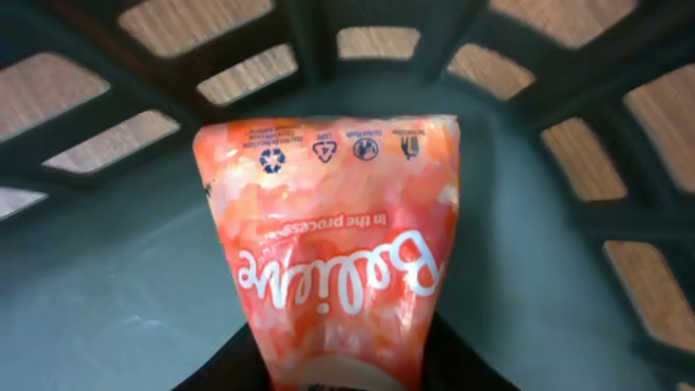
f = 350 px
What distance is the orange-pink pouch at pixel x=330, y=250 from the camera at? The camera is 2.6 in from the orange-pink pouch at pixel x=330, y=250.
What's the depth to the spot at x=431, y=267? 2.7 in from the camera.
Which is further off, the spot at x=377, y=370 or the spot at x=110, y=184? Farther: the spot at x=110, y=184
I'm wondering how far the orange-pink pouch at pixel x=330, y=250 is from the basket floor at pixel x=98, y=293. About 3.3 in apart.
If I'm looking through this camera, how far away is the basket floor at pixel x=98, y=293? Estimated at 4.2 in.
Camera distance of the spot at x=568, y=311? 3.8 in.
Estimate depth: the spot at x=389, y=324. Its depth is about 2.6 in.
